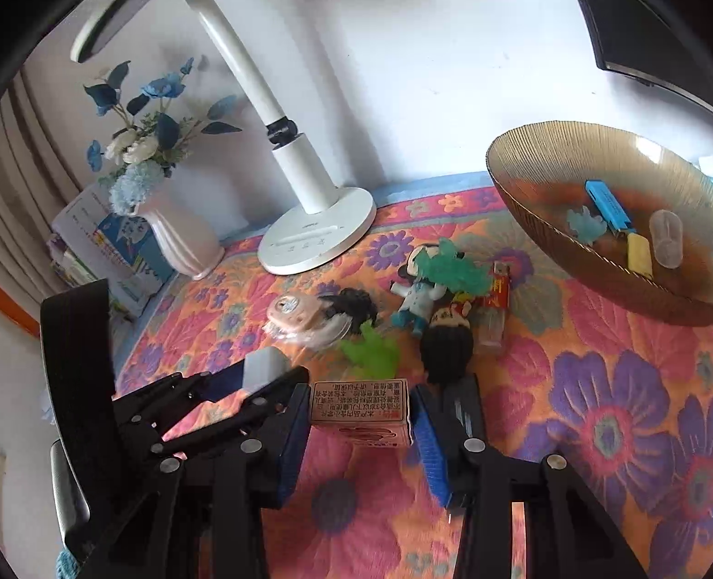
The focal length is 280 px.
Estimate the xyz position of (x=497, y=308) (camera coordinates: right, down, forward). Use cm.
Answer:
(9.3, 1.1, 17.0)

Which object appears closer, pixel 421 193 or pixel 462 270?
pixel 462 270

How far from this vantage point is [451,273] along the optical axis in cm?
16.5

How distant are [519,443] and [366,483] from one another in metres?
0.088

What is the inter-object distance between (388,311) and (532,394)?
0.122 meters

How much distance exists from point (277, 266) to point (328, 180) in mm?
129

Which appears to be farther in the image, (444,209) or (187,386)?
(444,209)

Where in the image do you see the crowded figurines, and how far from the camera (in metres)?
[419,288], 0.190 metres

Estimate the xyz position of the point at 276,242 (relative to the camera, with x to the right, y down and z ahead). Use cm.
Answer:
(-10.0, -6.1, 34.3)

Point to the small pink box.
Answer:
[361,409]

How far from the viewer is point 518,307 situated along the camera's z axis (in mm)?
172

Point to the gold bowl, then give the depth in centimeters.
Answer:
(557, 160), 22.6 centimeters

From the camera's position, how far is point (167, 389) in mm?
151

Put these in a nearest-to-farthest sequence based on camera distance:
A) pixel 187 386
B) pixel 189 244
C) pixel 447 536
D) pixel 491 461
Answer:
pixel 491 461, pixel 447 536, pixel 187 386, pixel 189 244

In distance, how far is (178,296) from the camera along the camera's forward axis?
0.401 metres

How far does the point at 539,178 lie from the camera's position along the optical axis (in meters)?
0.233

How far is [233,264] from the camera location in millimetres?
376

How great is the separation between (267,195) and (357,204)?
0.206m

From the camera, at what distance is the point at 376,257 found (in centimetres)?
26.7

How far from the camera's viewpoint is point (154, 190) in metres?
0.301
